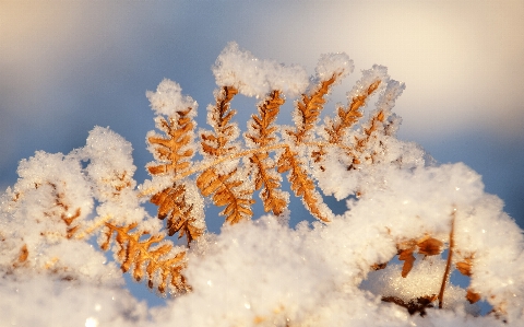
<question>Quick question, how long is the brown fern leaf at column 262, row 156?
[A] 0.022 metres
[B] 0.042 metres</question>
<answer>B</answer>
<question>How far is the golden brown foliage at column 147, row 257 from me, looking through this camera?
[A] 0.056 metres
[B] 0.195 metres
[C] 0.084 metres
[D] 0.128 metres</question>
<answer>D</answer>
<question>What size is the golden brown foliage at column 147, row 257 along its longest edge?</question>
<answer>0.033 metres.</answer>
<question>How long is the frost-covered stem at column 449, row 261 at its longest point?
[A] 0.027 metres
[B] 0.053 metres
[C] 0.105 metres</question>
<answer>A</answer>
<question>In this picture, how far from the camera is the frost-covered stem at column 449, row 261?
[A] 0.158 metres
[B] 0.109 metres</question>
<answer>B</answer>
